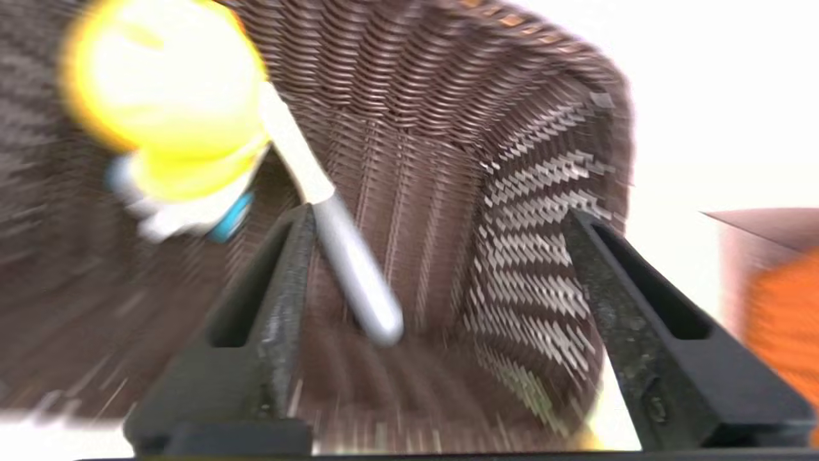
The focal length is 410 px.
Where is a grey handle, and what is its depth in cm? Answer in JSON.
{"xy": [371, 298], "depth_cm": 22.5}
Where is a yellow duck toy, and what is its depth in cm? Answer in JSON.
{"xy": [166, 75], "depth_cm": 12.2}
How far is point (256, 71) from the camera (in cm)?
14.2
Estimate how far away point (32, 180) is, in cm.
19.6
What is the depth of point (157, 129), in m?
0.128
